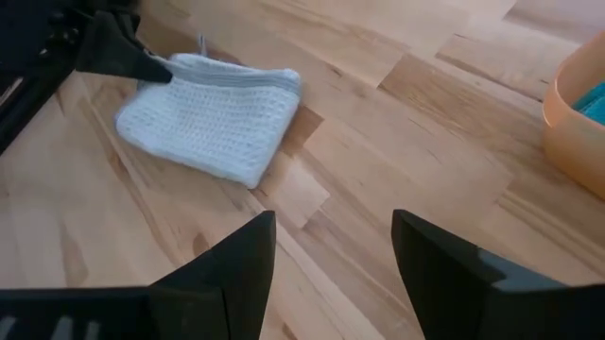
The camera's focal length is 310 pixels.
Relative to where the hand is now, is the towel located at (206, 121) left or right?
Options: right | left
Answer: left
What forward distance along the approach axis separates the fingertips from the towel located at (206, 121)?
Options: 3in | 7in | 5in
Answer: 7in
